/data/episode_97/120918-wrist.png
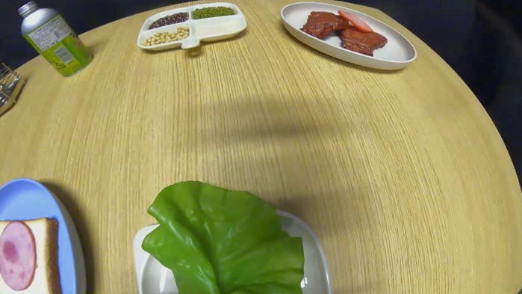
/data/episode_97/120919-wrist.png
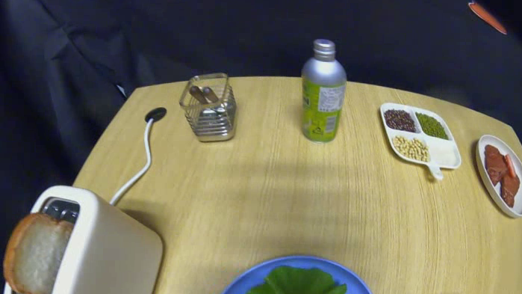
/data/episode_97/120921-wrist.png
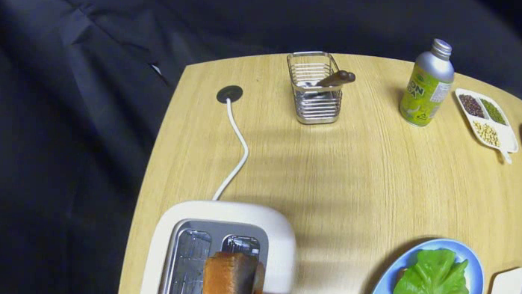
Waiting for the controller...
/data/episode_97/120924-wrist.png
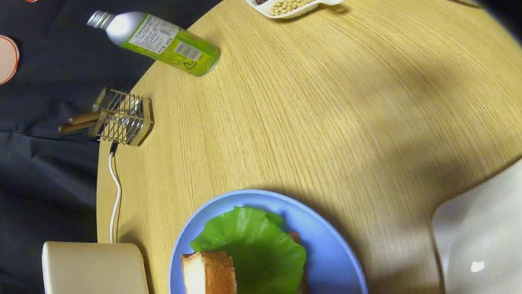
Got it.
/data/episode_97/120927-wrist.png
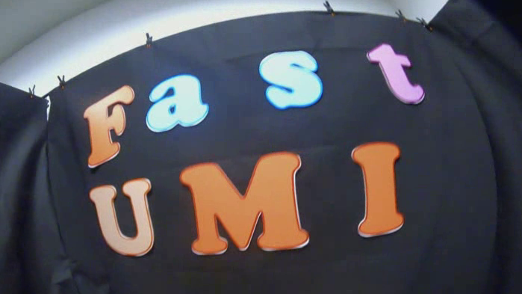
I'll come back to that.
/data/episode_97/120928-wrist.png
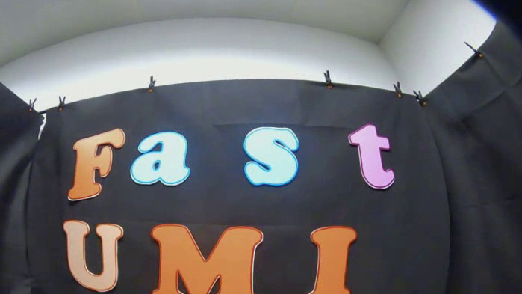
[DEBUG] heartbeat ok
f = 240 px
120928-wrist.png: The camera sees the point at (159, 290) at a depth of 61 cm.
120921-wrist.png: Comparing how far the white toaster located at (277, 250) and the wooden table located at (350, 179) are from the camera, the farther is the wooden table.
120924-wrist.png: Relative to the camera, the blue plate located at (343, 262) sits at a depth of 14 cm.
